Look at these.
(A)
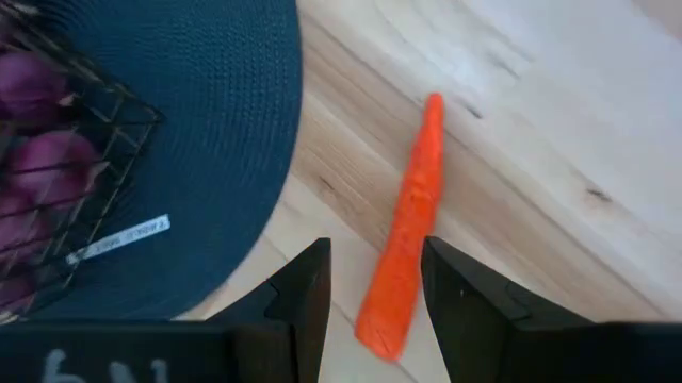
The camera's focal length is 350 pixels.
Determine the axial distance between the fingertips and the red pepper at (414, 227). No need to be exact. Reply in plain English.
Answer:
The approach depth from the fingertips to the red pepper at (414, 227) is about 6 cm.
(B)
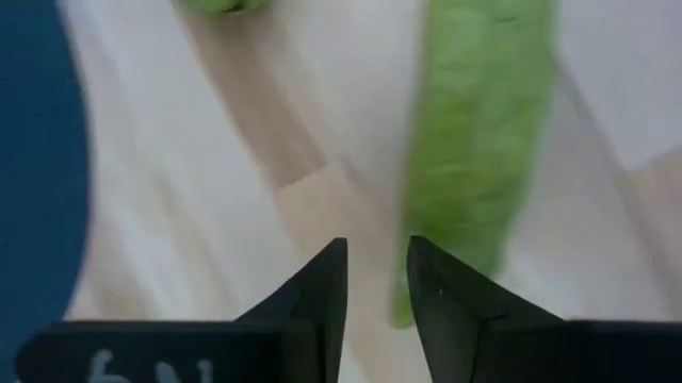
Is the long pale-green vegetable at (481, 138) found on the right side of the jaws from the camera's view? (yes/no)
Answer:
yes
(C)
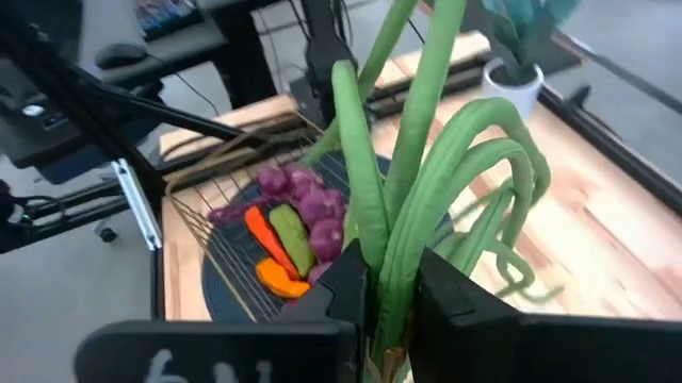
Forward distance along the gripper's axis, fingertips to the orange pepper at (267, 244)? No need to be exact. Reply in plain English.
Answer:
The orange pepper at (267, 244) lies ahead of the gripper tips, along the gripper axis, by 35 cm.
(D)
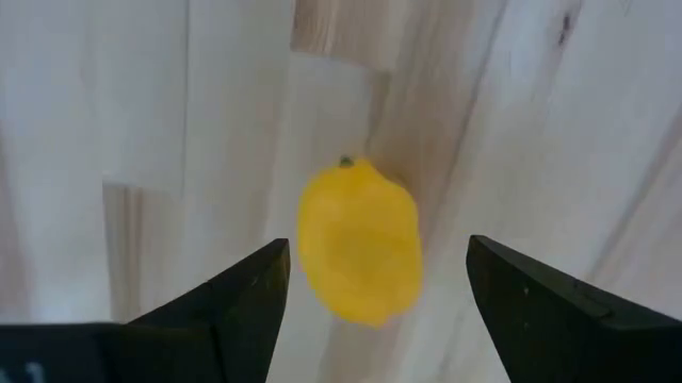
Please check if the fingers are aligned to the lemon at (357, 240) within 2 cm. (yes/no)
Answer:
yes
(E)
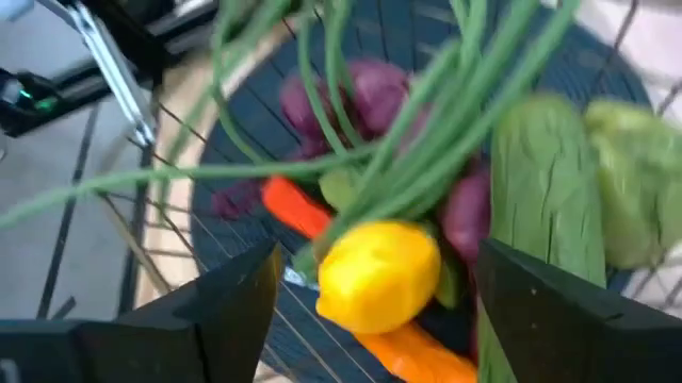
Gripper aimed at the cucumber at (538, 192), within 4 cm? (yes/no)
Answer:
no
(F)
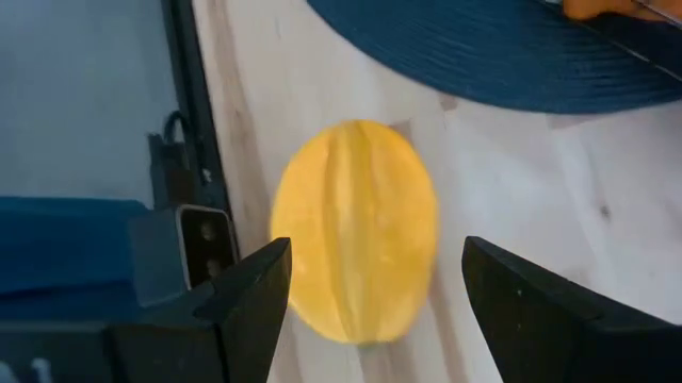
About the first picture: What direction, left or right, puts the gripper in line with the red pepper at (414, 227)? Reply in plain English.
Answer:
To grasp the red pepper at (414, 227), the jaws have to slide right.
